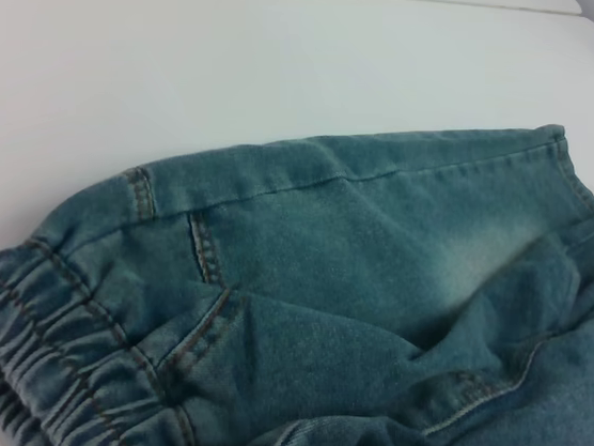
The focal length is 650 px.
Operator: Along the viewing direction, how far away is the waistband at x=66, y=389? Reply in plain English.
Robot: Looking through the camera, the waistband at x=66, y=389 is about 21.3 centimetres away.
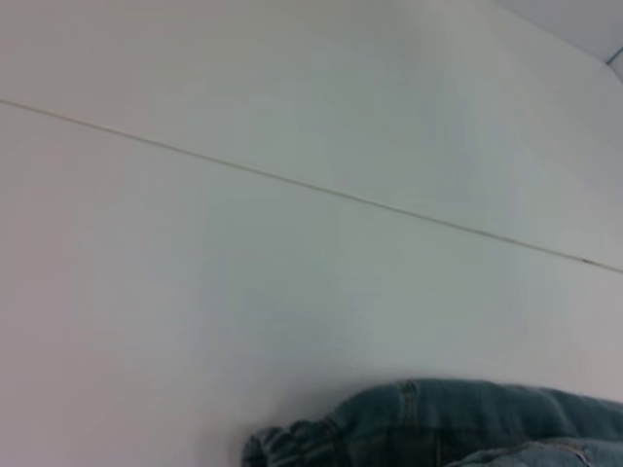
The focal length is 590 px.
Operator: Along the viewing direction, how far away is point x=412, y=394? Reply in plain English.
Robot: Looking through the camera, point x=412, y=394 is about 31.4 centimetres away.
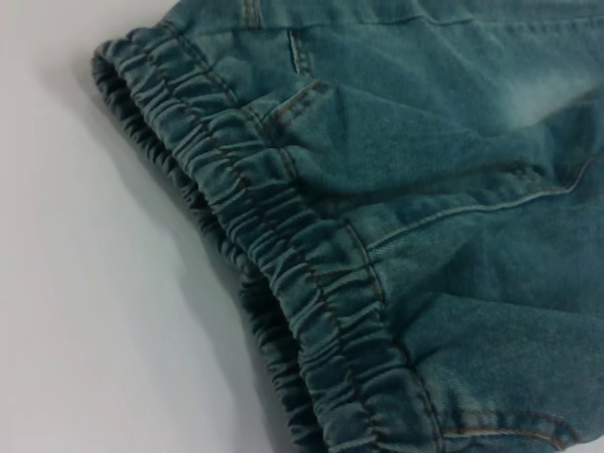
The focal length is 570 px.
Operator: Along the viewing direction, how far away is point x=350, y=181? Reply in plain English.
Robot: Looking through the camera, point x=350, y=181 is about 24.7 centimetres away.
